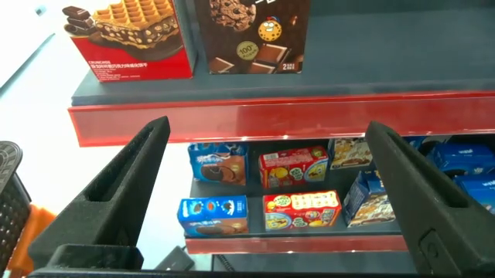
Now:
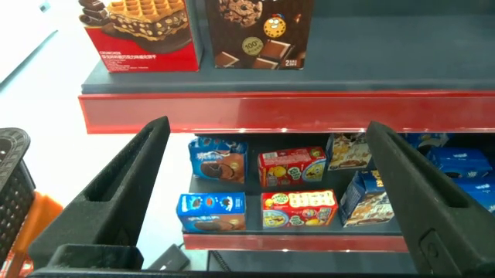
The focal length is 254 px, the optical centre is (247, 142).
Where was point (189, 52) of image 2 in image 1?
[182, 58]
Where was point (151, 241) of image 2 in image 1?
[154, 244]
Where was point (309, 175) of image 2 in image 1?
[311, 175]
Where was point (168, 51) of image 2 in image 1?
[159, 58]
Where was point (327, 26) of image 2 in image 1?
[325, 25]
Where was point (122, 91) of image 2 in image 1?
[113, 102]
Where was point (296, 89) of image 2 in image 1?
[295, 94]
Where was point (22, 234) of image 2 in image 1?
[19, 248]
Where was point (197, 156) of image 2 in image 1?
[197, 159]
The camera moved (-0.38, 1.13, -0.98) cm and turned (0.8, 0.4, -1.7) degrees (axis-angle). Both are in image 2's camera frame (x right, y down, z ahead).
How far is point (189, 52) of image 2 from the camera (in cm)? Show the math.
Same point in image 1: (182, 58)
Lens distortion: small
Without the rotation = (182, 58) rotated by (-0.8, -0.4, 1.7) degrees = (183, 60)
Shift in y = 60 - 52 = 8 px, too small to triangulate
Depth: about 23.6 cm
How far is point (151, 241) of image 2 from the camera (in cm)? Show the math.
Same point in image 1: (154, 244)
Lens distortion: small
Without the rotation = (154, 244) rotated by (-0.8, -0.4, 1.7) degrees = (148, 246)
Shift in y = 246 - 241 = 5 px, too small to triangulate
Depth: about 107.5 cm
